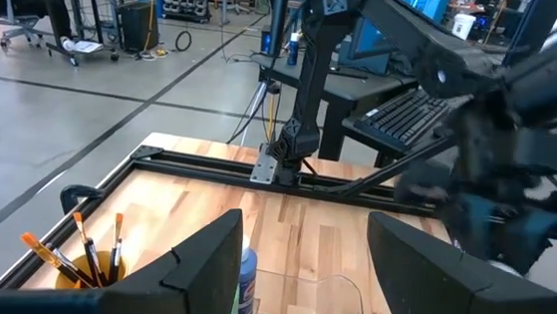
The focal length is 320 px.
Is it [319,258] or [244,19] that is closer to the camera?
[319,258]

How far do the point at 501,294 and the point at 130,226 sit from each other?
0.644 meters

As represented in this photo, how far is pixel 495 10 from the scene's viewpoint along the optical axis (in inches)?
174.57

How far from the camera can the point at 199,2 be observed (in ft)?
18.418

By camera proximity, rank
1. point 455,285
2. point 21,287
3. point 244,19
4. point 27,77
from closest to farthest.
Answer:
point 455,285 < point 21,287 < point 27,77 < point 244,19

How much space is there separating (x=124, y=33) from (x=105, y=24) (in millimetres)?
344

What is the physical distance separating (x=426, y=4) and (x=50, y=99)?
3188 millimetres

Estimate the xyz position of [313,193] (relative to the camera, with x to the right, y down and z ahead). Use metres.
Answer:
(0.078, 0.084, 0.731)

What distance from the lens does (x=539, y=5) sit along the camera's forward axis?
492 millimetres

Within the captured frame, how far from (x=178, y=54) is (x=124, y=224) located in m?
4.292

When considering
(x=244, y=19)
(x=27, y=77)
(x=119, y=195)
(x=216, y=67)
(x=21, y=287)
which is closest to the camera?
(x=21, y=287)

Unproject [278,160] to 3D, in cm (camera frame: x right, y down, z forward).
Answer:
(-0.1, 0.9, 71.0)

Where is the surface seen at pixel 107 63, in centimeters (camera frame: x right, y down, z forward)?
(-206.3, -112.3, 387.7)

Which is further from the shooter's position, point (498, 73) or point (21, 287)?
point (21, 287)

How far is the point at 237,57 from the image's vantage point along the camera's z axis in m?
4.562

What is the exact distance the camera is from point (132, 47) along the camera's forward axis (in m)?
4.223

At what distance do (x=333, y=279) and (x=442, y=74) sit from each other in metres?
0.367

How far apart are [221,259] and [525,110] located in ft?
1.169

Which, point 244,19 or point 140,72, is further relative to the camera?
point 244,19

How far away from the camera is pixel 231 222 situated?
0.094 meters

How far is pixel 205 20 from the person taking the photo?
585.1 cm

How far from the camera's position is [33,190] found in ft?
6.260

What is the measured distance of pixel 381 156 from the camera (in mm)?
935
